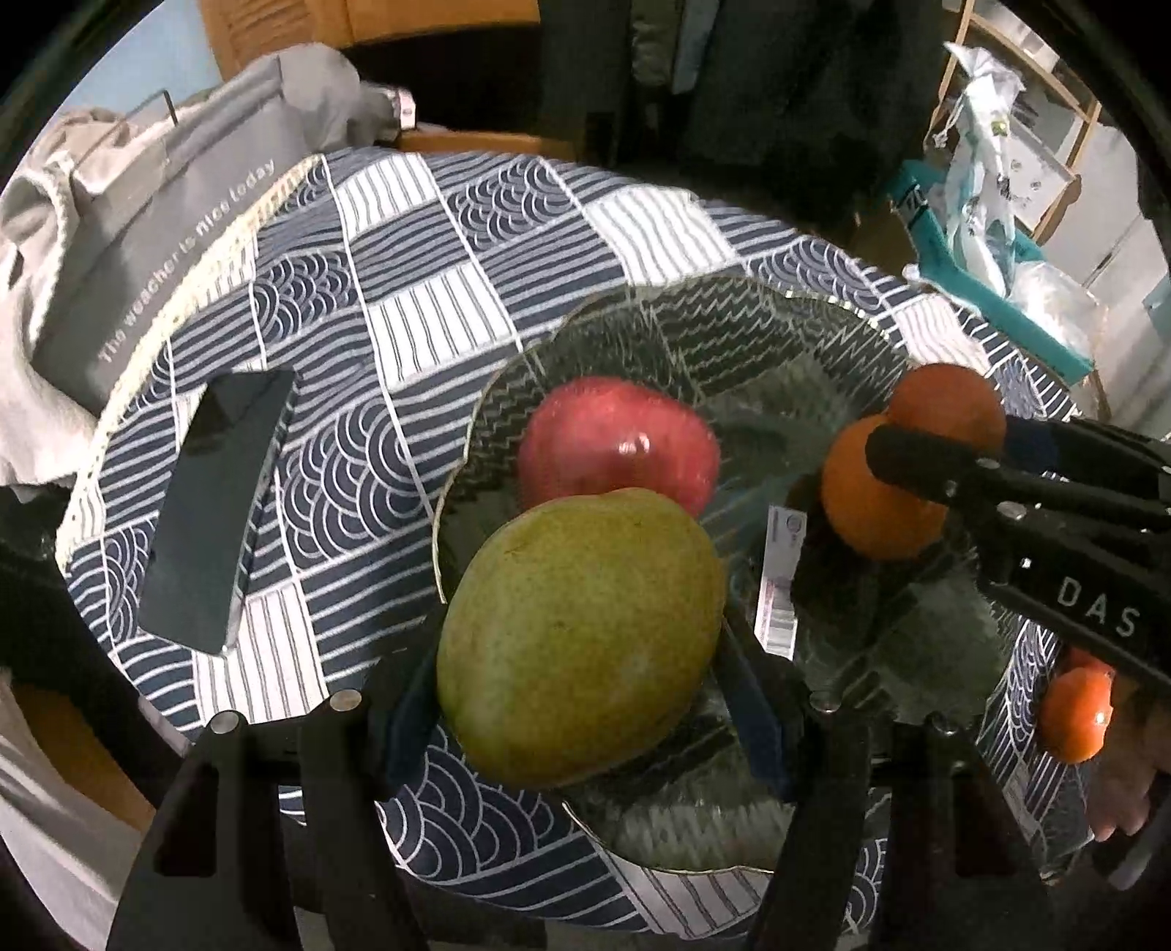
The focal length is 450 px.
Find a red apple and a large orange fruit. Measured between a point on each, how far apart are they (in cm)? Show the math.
Red apple: pixel (599, 434), depth ≈ 13.9 cm
Large orange fruit: pixel (880, 519), depth ≈ 15.0 cm
Offset in the image plane ≈ 11.6 cm
Depth offset = 15.0 − 13.9 = 1.1 cm
Total distance = √(offset in the image plane² + depth offset²) = √(11.6² + 1.1²) = 11.7 cm
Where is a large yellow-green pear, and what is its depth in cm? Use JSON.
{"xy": [583, 619], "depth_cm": 7.8}
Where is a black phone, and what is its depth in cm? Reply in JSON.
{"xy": [209, 543], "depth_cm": 16.6}
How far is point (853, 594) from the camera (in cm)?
18.0
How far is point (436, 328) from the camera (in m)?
0.224
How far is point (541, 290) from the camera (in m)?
0.228
